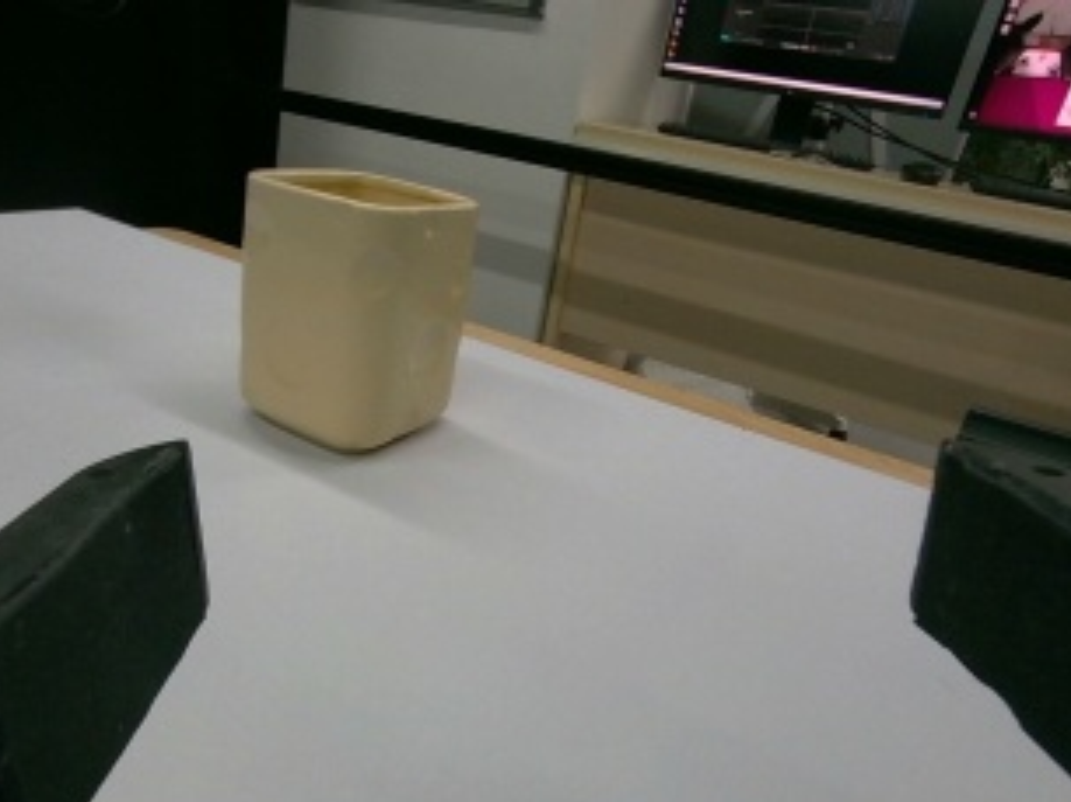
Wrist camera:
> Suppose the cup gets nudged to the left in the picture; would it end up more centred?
No
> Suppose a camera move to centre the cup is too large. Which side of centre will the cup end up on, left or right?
Right
